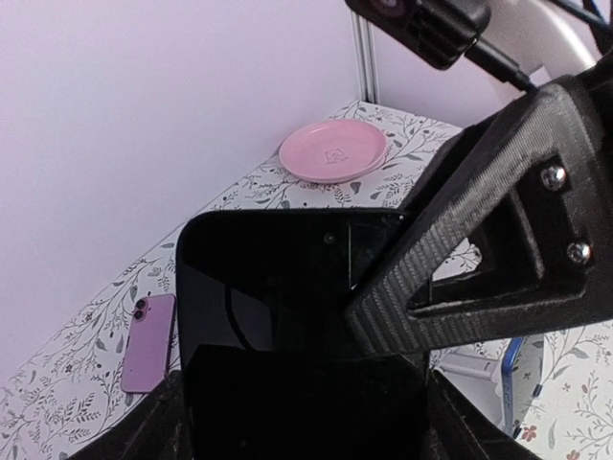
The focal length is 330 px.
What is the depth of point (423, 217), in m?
0.077
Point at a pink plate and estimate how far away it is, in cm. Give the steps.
Location: (332, 150)
Edge pixels: (280, 151), (384, 151)
Span in pixels = 384 − 280 = 104 px
True span ≈ 19.2 cm
Distance = focal length × true span / span in pixels = 330 × 19.2 / 104 = 60.9 cm
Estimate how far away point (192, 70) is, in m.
0.451
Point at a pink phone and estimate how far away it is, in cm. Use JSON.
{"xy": [147, 349], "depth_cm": 37.5}
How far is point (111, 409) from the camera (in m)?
0.323
